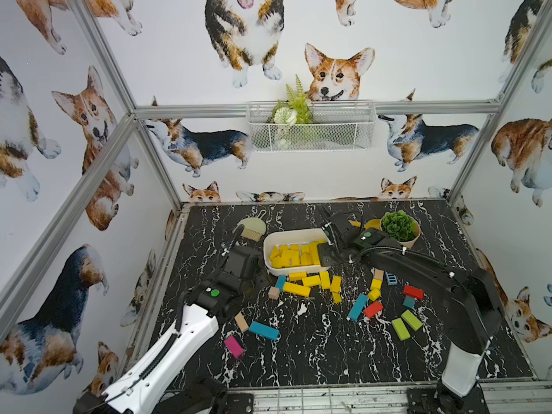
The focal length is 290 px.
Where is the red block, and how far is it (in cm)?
(371, 311), 92.5 cm
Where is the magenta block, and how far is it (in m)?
(231, 342), 0.861 m
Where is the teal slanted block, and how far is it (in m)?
(357, 306), 0.929 m
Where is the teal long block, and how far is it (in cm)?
(266, 331), 88.0 cm
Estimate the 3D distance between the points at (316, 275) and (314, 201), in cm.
36.5
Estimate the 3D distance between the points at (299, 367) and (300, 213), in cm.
60.1
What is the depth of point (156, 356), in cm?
44.9
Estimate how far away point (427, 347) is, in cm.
85.6
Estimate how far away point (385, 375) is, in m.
0.81
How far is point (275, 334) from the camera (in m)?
0.87
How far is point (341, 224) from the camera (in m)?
0.69
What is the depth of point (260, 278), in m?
0.72
